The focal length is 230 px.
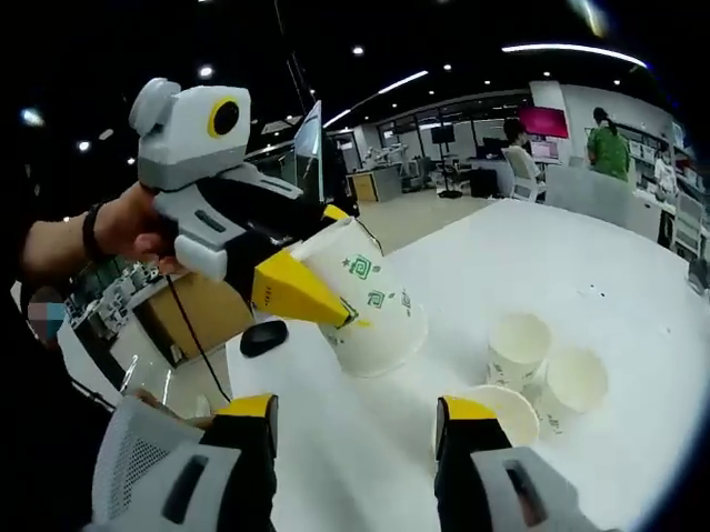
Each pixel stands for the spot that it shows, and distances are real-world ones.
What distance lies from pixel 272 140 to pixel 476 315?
19.374 feet

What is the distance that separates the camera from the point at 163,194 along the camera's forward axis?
99 mm

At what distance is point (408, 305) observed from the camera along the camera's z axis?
0.12 metres

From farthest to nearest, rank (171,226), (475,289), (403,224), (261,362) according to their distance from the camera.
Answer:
(403,224) → (475,289) → (261,362) → (171,226)

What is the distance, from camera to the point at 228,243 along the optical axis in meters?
0.10

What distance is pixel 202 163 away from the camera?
0.11 meters

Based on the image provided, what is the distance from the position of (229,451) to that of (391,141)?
6.43m

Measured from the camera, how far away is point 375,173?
446.7 cm

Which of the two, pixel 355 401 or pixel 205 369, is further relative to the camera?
pixel 205 369

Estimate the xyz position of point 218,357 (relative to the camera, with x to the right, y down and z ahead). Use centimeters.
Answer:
(-110.2, 70.9, 153.9)

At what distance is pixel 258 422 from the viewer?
0.232 feet

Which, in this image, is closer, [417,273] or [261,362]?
[261,362]

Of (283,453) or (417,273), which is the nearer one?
(283,453)

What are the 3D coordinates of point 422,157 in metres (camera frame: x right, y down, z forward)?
(1.614, -2.652, 5.040)

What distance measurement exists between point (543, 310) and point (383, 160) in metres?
5.41

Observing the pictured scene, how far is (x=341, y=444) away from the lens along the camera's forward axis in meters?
0.20

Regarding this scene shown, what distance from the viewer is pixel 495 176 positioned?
326.8 cm

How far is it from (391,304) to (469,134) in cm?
530.1

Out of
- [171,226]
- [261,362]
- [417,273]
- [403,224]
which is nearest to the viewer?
[171,226]

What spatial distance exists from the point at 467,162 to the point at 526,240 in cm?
420.4

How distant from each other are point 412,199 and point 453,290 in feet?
14.49

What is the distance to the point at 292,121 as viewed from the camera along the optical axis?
428.4 cm

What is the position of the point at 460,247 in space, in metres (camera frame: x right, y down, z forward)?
(0.271, -0.052, 0.559)
